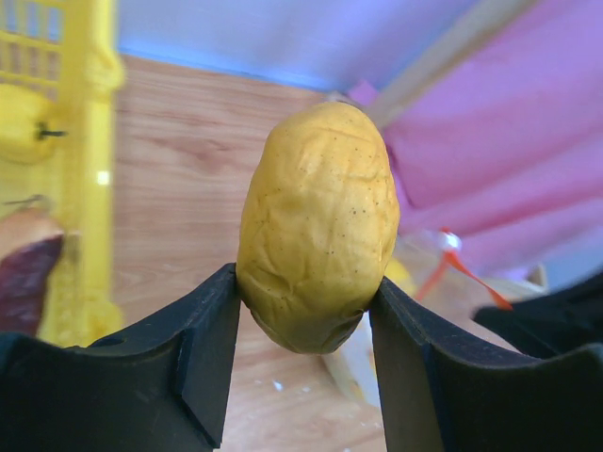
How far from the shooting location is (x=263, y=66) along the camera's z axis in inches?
24.46

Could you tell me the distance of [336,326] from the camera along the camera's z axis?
127 mm

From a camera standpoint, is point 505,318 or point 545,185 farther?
point 545,185

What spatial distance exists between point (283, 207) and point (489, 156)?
473mm

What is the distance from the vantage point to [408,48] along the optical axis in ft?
2.138

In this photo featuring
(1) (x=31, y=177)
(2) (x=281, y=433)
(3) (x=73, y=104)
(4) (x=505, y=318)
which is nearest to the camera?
(4) (x=505, y=318)

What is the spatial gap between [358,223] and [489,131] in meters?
0.467

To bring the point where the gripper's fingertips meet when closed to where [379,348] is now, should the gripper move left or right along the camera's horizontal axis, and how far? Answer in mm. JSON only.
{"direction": "right", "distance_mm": 25}

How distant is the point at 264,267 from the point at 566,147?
1.415ft

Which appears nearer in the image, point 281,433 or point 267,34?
point 281,433

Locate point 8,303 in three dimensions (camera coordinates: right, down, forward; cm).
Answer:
(-27.9, 6.9, 33.9)

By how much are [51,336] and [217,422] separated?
34.1cm

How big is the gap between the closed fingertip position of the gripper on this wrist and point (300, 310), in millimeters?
30

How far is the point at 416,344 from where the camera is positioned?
0.081 metres

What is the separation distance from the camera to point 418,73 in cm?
42.2

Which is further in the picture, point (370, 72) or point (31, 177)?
point (370, 72)

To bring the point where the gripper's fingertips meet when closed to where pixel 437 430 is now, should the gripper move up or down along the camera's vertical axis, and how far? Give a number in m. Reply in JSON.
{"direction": "down", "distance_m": 0.020}

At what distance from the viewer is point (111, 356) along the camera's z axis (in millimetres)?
51

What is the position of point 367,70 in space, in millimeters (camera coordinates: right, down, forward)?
(113, -298, 686)

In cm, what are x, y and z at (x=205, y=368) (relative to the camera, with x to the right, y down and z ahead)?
(-2.7, 3.6, 9.6)

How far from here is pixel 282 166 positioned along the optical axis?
0.118 m

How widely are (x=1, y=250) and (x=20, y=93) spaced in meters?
0.156

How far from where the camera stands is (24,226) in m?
0.363

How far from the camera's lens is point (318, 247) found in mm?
114

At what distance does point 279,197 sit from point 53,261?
1.178 ft

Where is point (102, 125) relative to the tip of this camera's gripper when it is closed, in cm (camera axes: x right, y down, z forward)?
(-12.7, -8.3, 7.8)

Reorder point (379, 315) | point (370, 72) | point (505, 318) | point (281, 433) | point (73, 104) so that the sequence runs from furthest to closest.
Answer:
point (370, 72) → point (281, 433) → point (73, 104) → point (505, 318) → point (379, 315)
